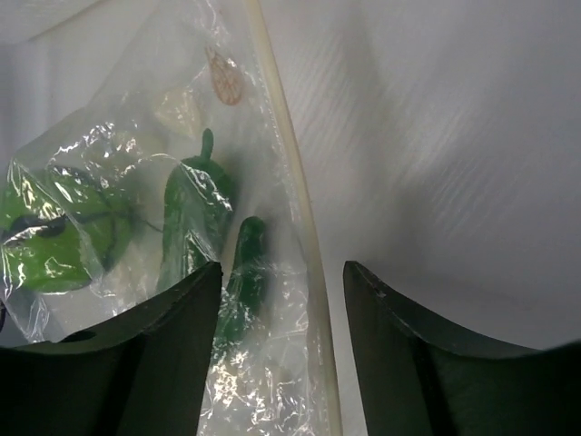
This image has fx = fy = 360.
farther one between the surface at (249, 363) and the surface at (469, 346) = The surface at (249, 363)
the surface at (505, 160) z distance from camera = 0.109m
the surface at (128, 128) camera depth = 0.221m
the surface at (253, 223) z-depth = 0.169m
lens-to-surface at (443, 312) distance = 0.131m
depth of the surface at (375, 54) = 0.126m
